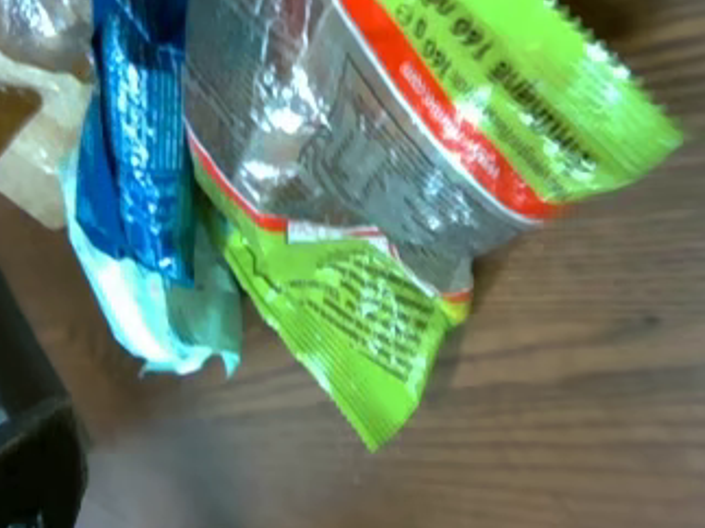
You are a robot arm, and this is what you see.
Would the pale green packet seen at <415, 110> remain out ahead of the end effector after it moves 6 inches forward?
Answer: no
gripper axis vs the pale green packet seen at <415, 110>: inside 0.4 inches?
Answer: no
